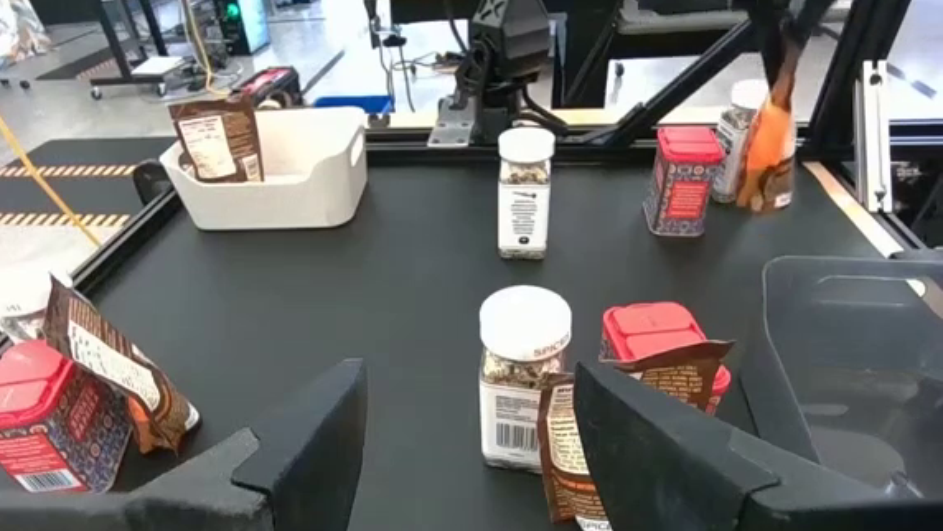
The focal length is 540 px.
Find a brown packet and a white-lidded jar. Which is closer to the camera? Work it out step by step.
Brown packet: at (83, 335), depth ≈ 30.1 cm
White-lidded jar: at (526, 315), depth ≈ 26.6 cm
Compare the depths: 26.6 < 30.1
Answer: white-lidded jar
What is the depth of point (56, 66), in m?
4.992
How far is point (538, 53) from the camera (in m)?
0.570
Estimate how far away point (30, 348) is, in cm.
31.3
